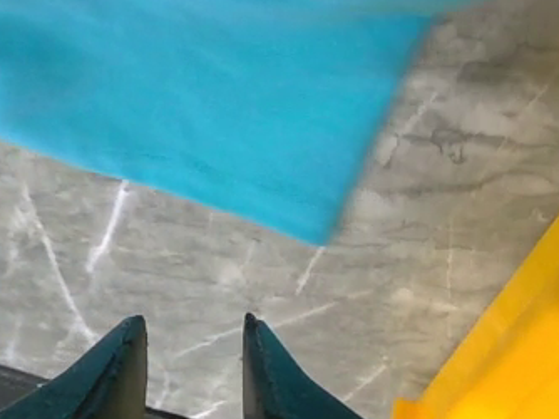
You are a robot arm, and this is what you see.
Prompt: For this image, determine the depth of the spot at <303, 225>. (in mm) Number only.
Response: 232

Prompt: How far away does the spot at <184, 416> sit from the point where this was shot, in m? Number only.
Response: 0.344

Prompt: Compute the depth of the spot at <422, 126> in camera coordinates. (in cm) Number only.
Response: 19.6

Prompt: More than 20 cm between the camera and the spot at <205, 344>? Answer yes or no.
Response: yes

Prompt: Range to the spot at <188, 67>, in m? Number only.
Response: 0.202

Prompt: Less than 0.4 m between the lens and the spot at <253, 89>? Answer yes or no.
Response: yes

